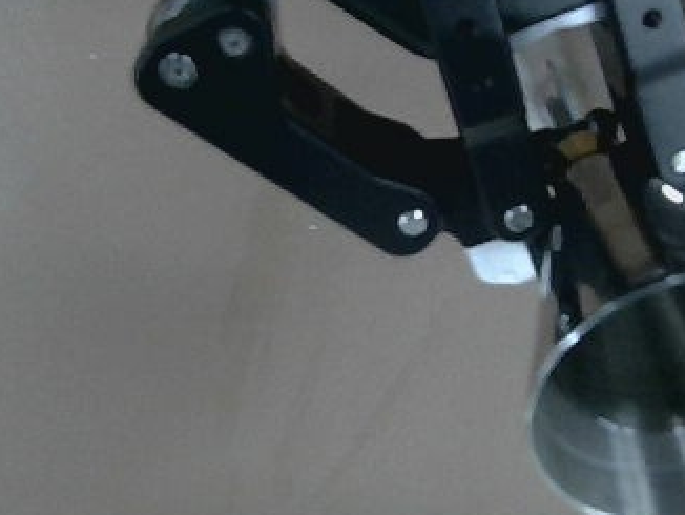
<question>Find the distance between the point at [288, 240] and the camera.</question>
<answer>14.4 inches, roughly.</answer>
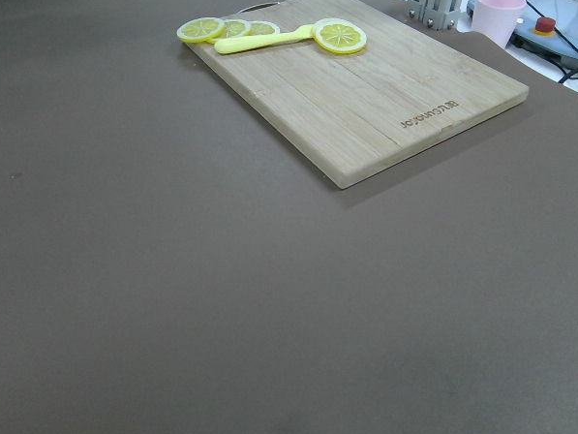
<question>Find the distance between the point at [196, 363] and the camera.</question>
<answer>10.6 inches, roughly.</answer>
